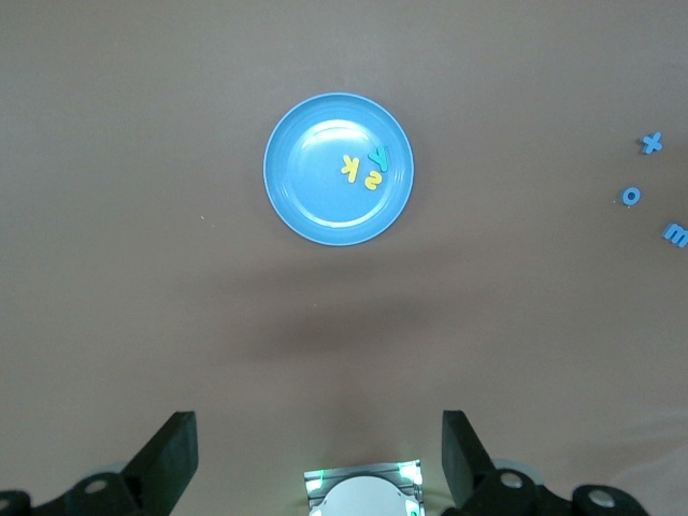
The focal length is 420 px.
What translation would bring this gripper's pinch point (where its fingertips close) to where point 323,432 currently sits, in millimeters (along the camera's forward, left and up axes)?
(499, 28, -209)

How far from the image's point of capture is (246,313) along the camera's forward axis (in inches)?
24.08

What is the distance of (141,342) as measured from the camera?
61.7cm

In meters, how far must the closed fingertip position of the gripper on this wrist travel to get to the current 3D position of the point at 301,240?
0.439

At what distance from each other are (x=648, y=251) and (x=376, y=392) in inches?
18.05

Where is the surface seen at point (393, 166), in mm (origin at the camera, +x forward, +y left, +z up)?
(558, -62, 129)

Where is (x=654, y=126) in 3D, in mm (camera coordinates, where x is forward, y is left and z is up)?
(568, -422, 188)

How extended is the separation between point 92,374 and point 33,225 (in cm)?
23.3

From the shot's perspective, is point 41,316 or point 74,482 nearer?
point 41,316

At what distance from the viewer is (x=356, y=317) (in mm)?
619

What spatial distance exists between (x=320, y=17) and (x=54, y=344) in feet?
1.956

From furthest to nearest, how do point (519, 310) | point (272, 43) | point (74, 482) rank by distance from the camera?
point (74, 482) → point (519, 310) → point (272, 43)

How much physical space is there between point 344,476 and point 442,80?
62.3cm

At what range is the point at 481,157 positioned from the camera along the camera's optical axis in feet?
1.871

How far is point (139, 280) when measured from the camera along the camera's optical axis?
59.4 centimetres

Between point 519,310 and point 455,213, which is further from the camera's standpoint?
point 519,310

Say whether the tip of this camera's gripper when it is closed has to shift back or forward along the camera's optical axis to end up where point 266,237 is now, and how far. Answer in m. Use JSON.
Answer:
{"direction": "forward", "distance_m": 0.422}

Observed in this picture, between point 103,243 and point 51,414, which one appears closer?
point 103,243

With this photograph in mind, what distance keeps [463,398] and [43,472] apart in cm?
68.3

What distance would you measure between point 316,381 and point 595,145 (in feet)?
1.722

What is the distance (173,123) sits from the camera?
0.546 meters

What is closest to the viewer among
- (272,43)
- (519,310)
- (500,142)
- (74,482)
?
(272,43)

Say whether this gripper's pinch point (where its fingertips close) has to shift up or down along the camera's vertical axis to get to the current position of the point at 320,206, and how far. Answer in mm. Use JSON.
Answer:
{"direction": "up", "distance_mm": 138}

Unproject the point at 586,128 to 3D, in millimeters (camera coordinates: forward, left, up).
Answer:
(566, -328, 184)

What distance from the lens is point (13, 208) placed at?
22.21 inches

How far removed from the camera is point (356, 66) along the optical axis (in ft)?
1.760

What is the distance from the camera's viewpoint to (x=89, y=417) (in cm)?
64.3
